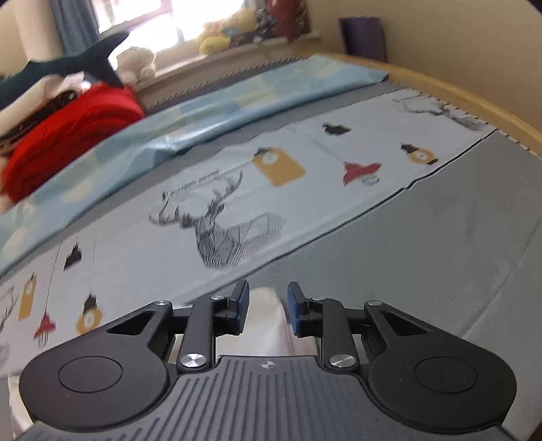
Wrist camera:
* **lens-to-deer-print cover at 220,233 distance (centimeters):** 36
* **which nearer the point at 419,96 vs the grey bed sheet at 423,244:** grey bed sheet at 423,244
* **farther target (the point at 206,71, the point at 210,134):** point at 206,71
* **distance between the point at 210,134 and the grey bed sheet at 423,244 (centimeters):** 53
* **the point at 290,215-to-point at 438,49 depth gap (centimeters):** 35
